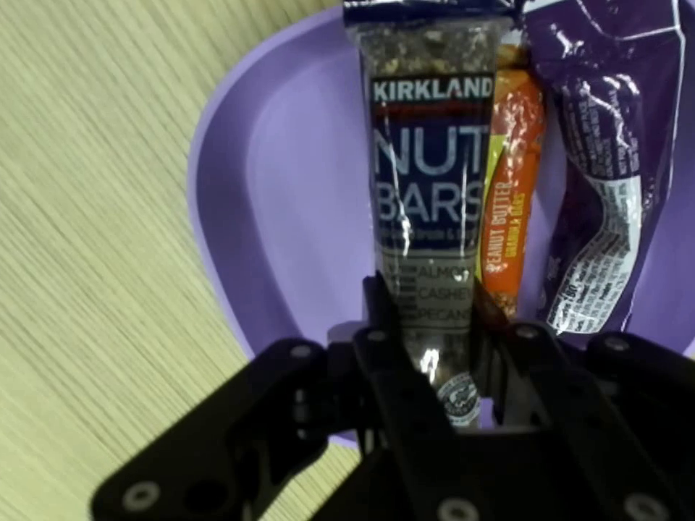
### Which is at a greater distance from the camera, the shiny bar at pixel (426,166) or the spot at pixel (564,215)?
The spot at pixel (564,215)

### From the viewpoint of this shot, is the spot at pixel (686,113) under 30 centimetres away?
Yes

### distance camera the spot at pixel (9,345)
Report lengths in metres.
About 0.242 metres

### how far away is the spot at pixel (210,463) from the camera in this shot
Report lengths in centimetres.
About 8.5 centimetres

